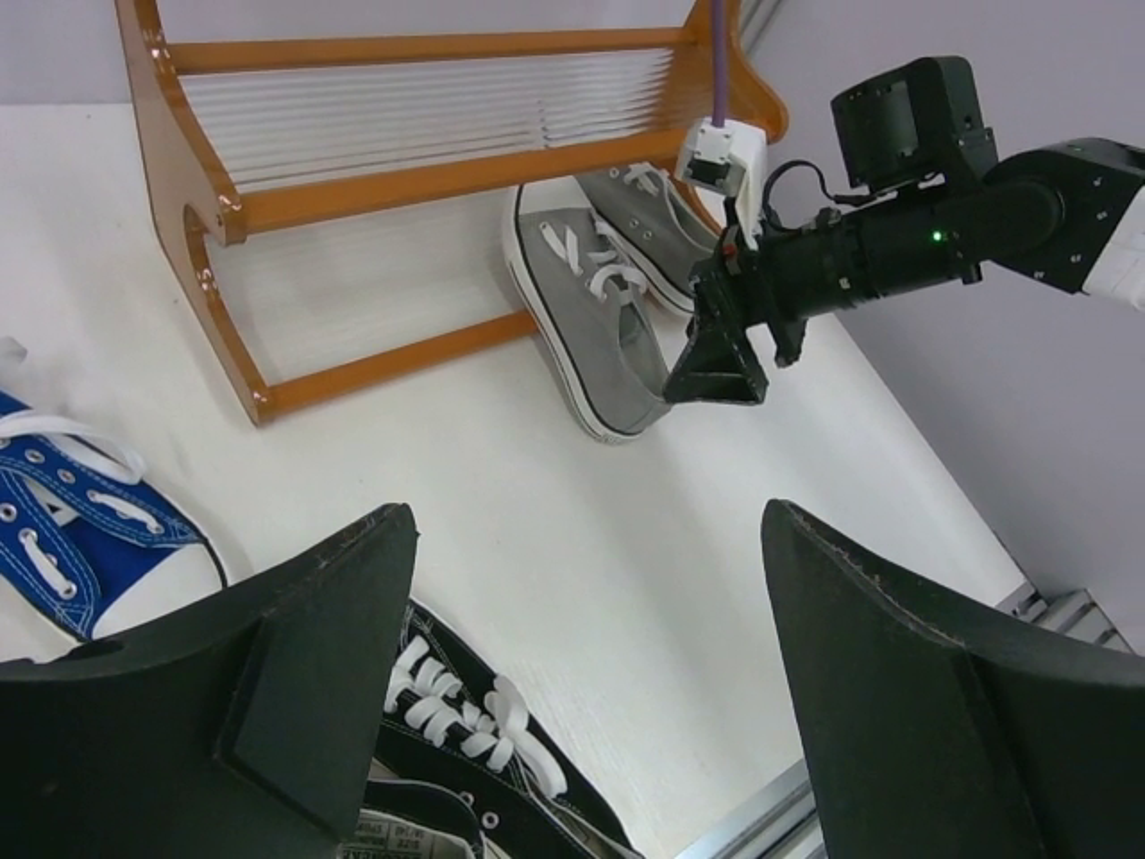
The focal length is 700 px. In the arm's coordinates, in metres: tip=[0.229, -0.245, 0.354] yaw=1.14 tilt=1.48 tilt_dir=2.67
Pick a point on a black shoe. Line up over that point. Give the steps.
Black shoe: pixel (458, 732)
Where the gripper would land: (380, 764)
Gap right in the picture ≈ 0.031 m
Gap up in the picture ≈ 0.007 m
Picture right, in the arm's axes = (cos(yaw), sin(yaw)) = (cos(1.14), sin(1.14)) = (0.418, 0.909)
Picture up, in the arm's axes = (-sin(yaw), cos(yaw)) = (-0.909, 0.418)
Move = gap right · picture right + gap up · picture up = 0.031 · (0.418, 0.909) + 0.007 · (-0.909, 0.418) = (0.007, 0.031) m
New position = tip + move = (0.229, -0.245) + (0.007, 0.031) = (0.236, -0.214) m
Length of the move = √(0.007² + 0.031²) = 0.032 m
Already lined up (within 0.02 m)? 0.032 ≥ 0.02, so no
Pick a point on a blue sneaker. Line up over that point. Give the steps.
Blue sneaker: pixel (101, 555)
Where the gripper would land: (380, 764)
Gap right in the picture ≈ -0.167 m
Gap up in the picture ≈ 0.083 m
Picture right, in the arm's axes = (cos(yaw), sin(yaw)) = (cos(1.14), sin(1.14)) = (0.418, 0.909)
Picture up, in the arm's axes = (-sin(yaw), cos(yaw)) = (-0.909, 0.418)
Move = gap right · picture right + gap up · picture up = -0.167 · (0.418, 0.909) + 0.083 · (-0.909, 0.418) = (-0.145, -0.117) m
New position = tip + move = (0.229, -0.245) + (-0.145, -0.117) = (0.084, -0.362) m
Length of the move = √((-0.145)² + (-0.117)²) = 0.186 m
Already lined up (within 0.02 m)? 0.186 ≥ 0.02, so no
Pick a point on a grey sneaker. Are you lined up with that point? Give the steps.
Grey sneaker: pixel (582, 287)
Where the gripper would land: (380, 764)
Gap right in the picture ≈ 0.093 m
Gap up in the picture ≈ 0.351 m
Picture right, in the arm's axes = (cos(yaw), sin(yaw)) = (cos(1.14), sin(1.14)) = (0.418, 0.909)
Picture up, in the arm's axes = (-sin(yaw), cos(yaw)) = (-0.909, 0.418)
Move = gap right · picture right + gap up · picture up = 0.093 · (0.418, 0.909) + 0.351 · (-0.909, 0.418) = (-0.280, 0.231) m
New position = tip + move = (0.229, -0.245) + (-0.280, 0.231) = (-0.051, -0.014) m
Length of the move = √((-0.280)² + 0.231²) = 0.363 m
Lined up (within 0.02 m)? 0.363 ≥ 0.02, so no
